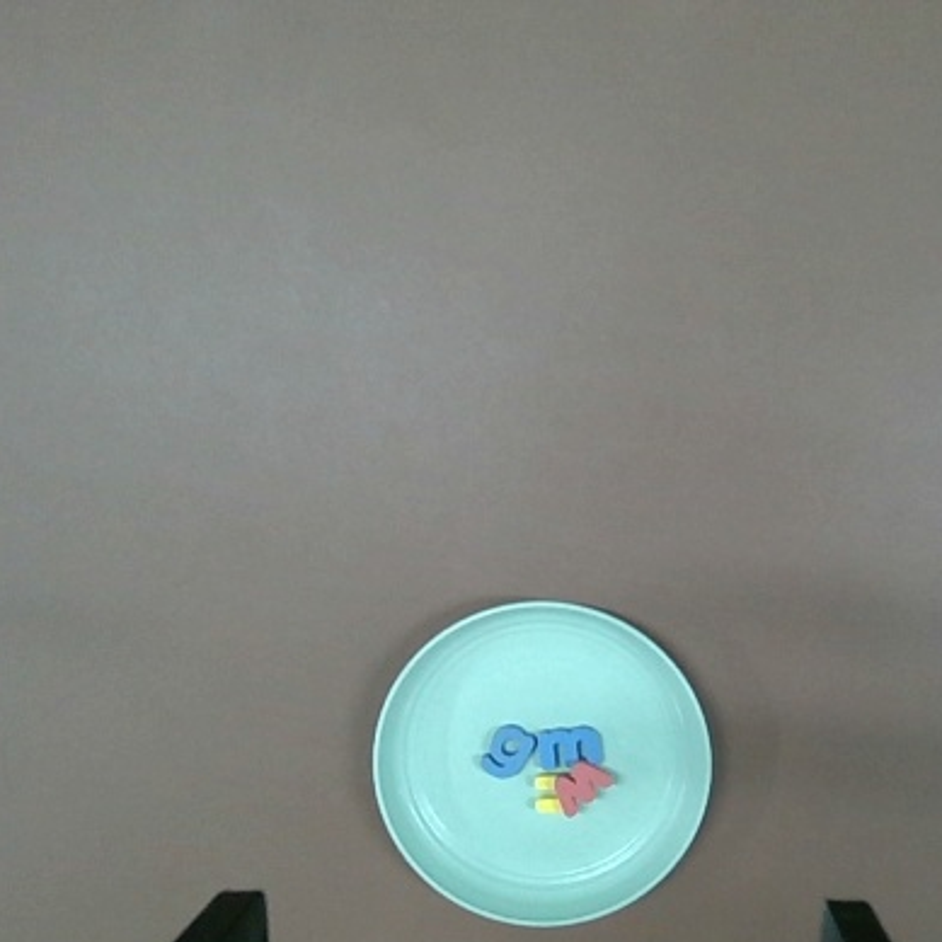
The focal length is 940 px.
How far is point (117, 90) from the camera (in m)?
0.524
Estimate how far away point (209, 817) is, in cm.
58.0
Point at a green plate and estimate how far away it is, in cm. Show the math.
Position in the image: (519, 848)
Endpoints: (425, 647), (658, 880)
Size in pixels = √((658 - 425)² + (880 - 647)²) = 330 px
Actual size ≈ 19.7 cm
Distance = focal length · actual size / size in pixels = 940 · 19.7 / 330 = 56.1 cm
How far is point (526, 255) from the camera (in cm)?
54.0
